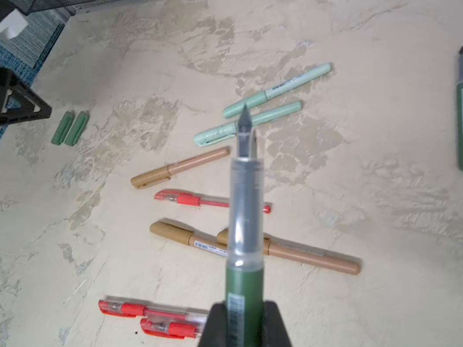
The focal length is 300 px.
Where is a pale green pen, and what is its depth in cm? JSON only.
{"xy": [260, 98], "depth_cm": 36.0}
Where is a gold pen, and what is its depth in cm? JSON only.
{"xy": [161, 174], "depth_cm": 37.3}
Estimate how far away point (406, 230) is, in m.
0.253
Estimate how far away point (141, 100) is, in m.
0.464
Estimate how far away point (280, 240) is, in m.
0.292
